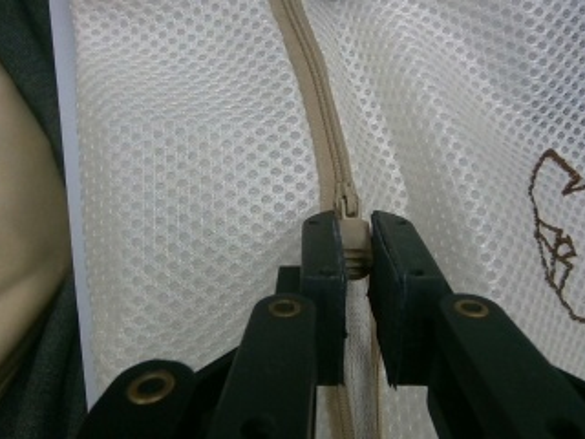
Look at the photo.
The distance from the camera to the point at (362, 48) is 6 inches.
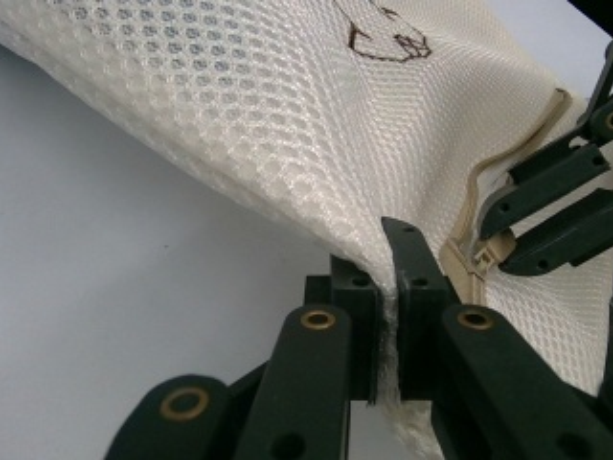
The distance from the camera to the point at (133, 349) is 4 inches.
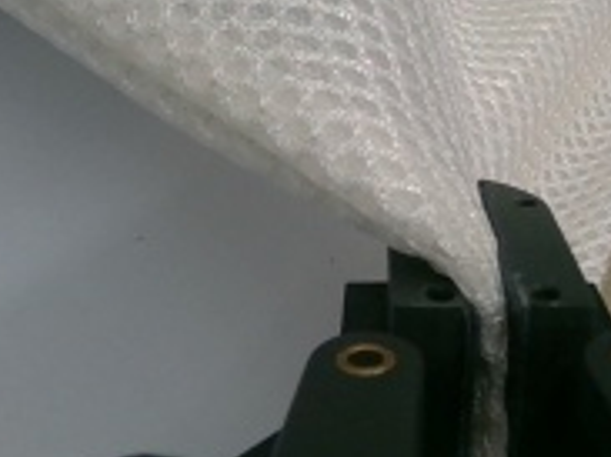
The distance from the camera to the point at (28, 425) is 5 inches.
